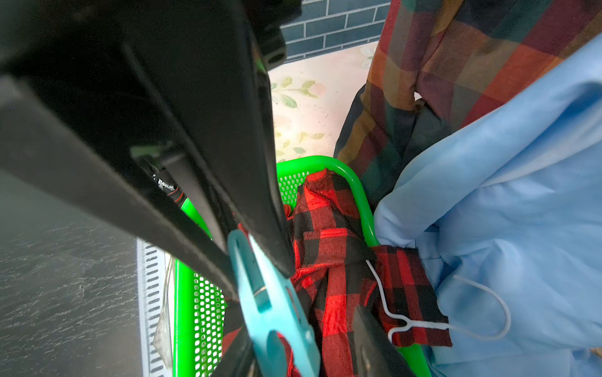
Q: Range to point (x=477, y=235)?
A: Depth: 20.9 cm.
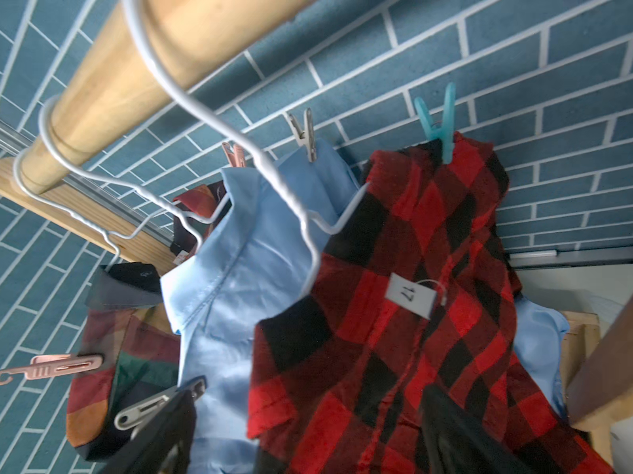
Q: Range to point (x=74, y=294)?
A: Depth: 56.2 cm.
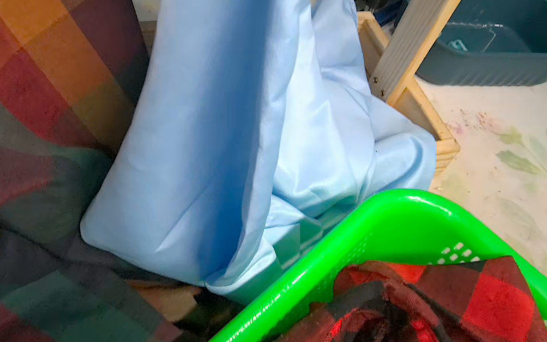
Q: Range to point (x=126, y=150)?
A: Depth: 18.0 cm.
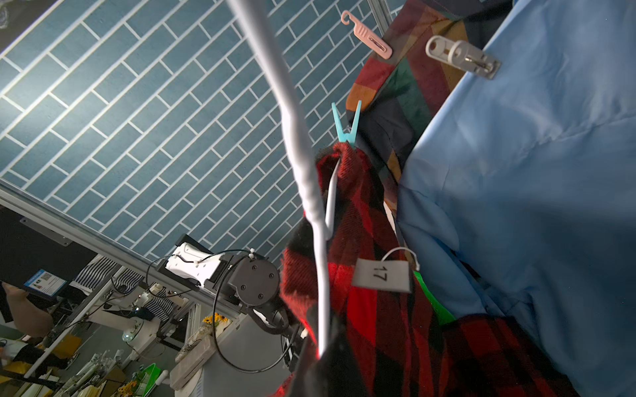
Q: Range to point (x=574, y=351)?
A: Depth: 28.0 cm.
